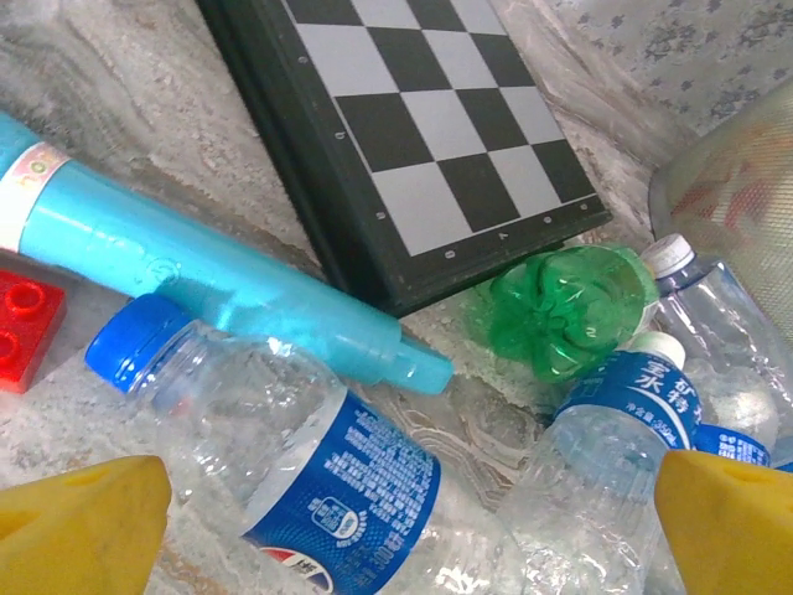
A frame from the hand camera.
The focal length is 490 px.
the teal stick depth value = 168 millimeters
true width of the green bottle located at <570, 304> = 57 millimeters
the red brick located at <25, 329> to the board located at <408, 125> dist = 173 millimeters
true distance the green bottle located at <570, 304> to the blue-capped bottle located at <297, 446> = 133 millimeters
